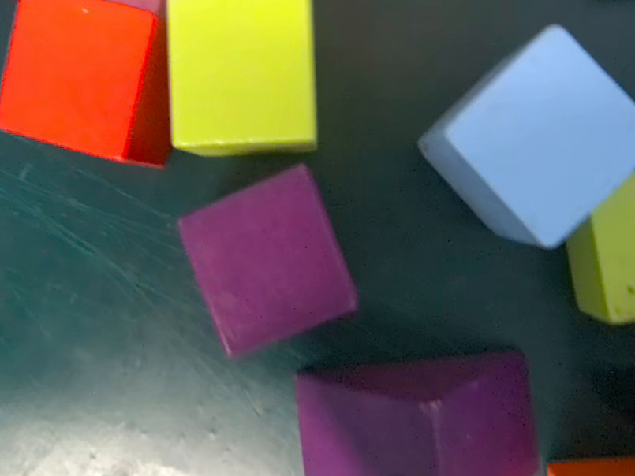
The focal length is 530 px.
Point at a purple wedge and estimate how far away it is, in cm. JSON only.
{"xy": [418, 425], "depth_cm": 10.6}
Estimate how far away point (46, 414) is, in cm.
14.2
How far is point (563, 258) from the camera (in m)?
0.131
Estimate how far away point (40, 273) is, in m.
0.142
